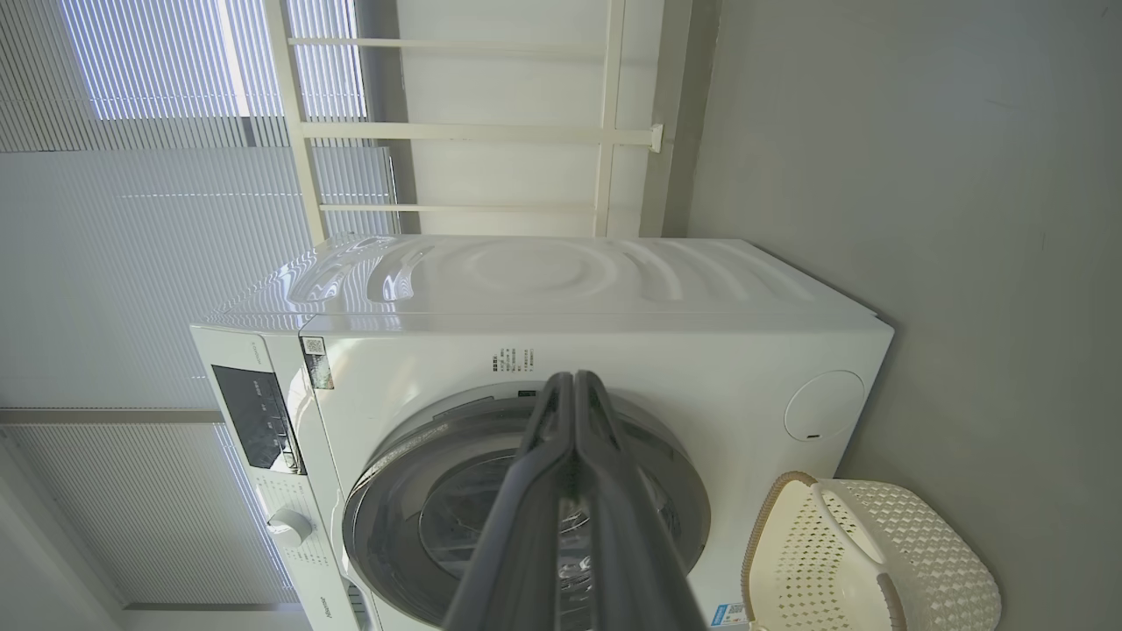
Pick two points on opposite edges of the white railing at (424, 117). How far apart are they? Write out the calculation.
Physical size ~ 77.9 cm
Edges: (286, 121), (615, 113)
Apparent size = sqrt((615 - 286)**2 + (121 - 113)**2) = 329 px
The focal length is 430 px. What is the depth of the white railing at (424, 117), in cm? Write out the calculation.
Distance = focal length * physical size / apparent size = 430 * 77.9 / 329 = 101.8 cm
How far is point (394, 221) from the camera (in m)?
1.162
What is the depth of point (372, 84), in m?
1.046
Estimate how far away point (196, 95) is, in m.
1.075
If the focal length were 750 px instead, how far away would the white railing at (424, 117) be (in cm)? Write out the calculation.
Distance = focal length * physical size / apparent size = 750 * 77.9 / 329 = 177.6 cm
